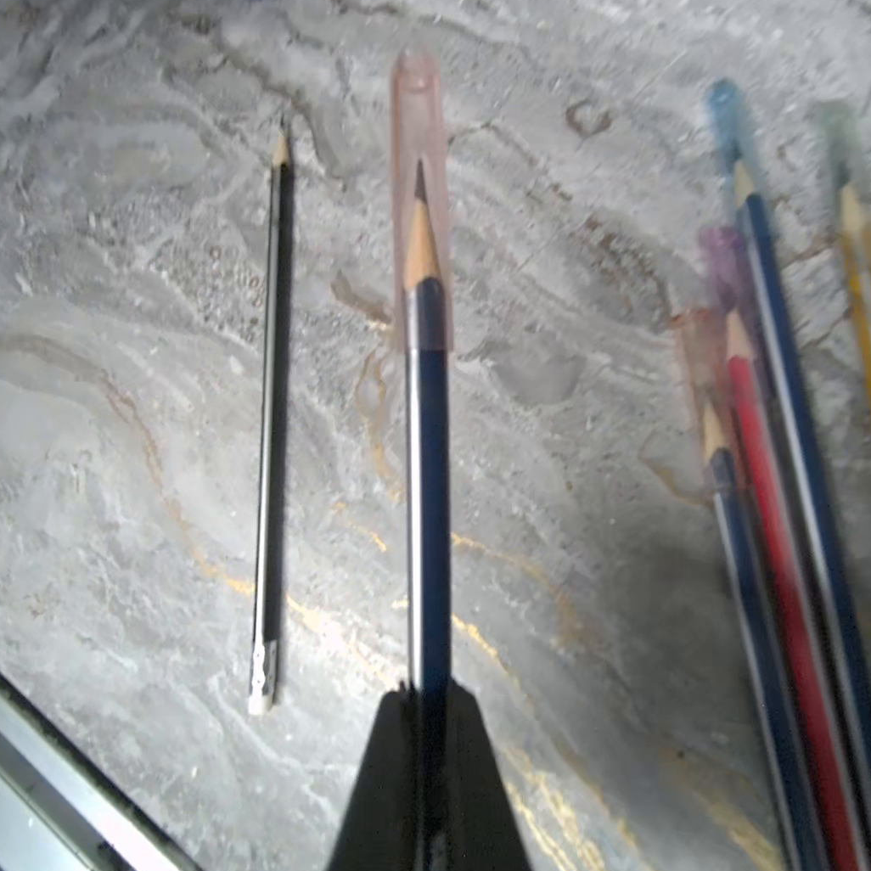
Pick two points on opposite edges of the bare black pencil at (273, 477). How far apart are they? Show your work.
Actual size ≈ 18.5 cm
Edges: (264, 712), (287, 128)
Size in the image = √((287 − 264)² + (712 − 128)²) = 584 px
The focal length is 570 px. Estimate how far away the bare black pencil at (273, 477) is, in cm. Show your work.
Depth = focal length × actual size ÷ size in the image = 570 × 18.5 ÷ 584 = 18.1 cm
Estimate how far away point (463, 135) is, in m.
0.192
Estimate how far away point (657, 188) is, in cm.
17.2
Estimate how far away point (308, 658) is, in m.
0.174
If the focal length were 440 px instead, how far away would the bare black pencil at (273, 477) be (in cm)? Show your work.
Depth = focal length × actual size ÷ size in the image = 440 × 18.5 ÷ 584 = 13.9 cm
